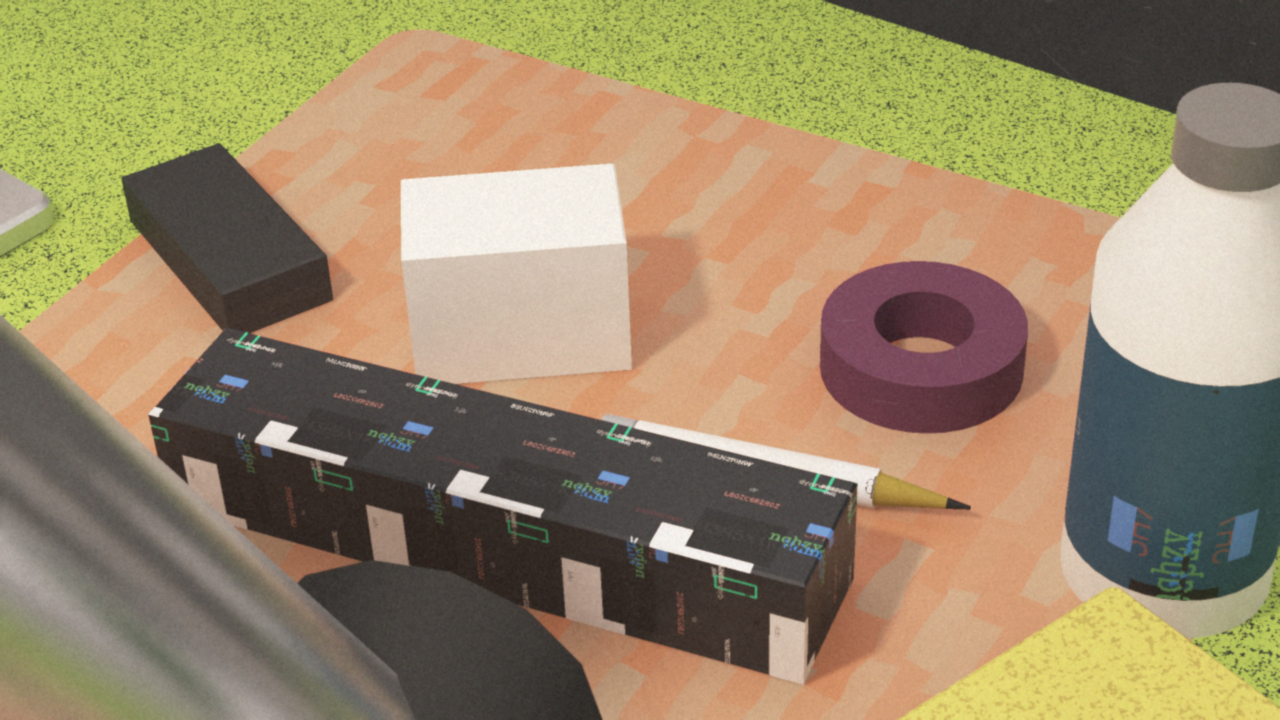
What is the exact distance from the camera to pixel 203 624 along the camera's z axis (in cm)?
42.7

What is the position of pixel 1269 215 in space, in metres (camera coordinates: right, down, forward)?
(0.157, -0.036, 0.544)

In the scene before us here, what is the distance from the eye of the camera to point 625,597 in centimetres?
61.1

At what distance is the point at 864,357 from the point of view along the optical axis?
0.687m

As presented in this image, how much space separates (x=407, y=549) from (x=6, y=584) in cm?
24.5

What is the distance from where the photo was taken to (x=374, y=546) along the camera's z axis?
64.1 cm

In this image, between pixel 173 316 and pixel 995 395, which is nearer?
pixel 995 395

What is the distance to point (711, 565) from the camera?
1.936ft

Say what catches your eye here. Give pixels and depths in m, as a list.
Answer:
- bottle (1186,379): 0.559 m

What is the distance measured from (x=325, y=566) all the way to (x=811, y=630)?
0.489 feet

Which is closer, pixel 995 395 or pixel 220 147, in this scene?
pixel 995 395

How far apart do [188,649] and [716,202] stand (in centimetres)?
39.8

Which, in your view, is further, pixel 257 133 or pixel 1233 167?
pixel 257 133

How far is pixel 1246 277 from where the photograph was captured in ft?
1.789

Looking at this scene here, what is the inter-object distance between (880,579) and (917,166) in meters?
0.217

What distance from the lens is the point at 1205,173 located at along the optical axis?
53.9 cm

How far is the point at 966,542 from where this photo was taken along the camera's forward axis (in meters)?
0.648

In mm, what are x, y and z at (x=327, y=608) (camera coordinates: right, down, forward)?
(-73, 58, 512)
